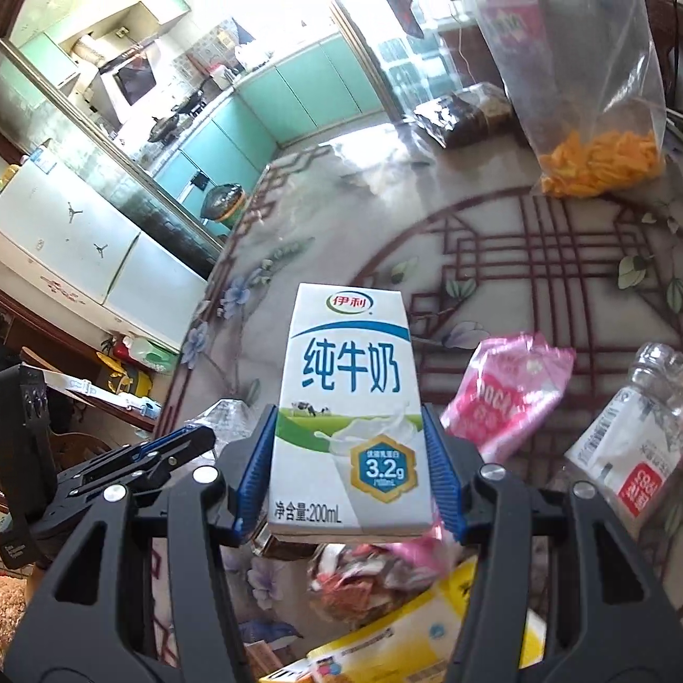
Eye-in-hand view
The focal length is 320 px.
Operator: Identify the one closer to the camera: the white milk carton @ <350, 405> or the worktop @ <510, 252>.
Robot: The white milk carton.
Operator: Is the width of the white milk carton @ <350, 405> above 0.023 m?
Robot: Yes.
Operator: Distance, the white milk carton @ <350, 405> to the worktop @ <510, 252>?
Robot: 0.218 m.
